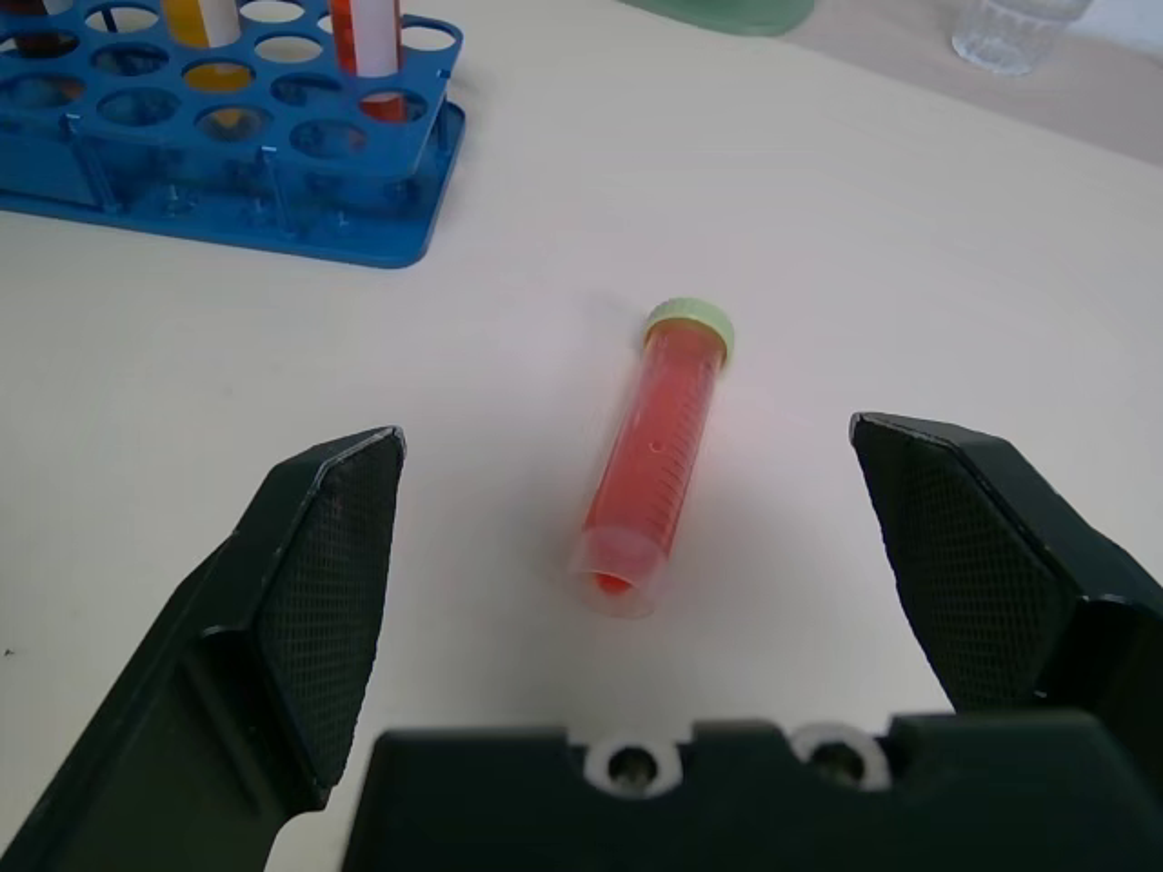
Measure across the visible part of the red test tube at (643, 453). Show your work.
Actual size ≈ 2.5 cm
Edges: (614, 444), (692, 468)
Apparent size = √((692 − 614)² + (468 − 444)²) = 82 px
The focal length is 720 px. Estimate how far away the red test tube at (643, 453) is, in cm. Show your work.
Distance from the camera = focal length × actual size / apparent size = 720 × 2.5 / 82 = 22.0 cm
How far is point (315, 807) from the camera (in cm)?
7.0
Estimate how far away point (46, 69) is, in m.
0.269
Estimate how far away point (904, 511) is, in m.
0.089
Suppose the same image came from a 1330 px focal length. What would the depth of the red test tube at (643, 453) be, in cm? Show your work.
Distance from the camera = focal length × actual size / apparent size = 1330 × 2.5 / 82 = 40.5 cm
